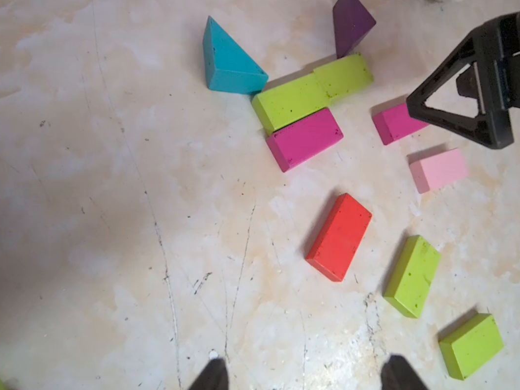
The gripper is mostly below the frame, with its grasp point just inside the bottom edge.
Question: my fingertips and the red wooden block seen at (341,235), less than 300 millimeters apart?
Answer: yes

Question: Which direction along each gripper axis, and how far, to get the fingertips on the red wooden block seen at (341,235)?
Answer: 28 millimeters right, 60 millimeters down and 153 millimeters forward

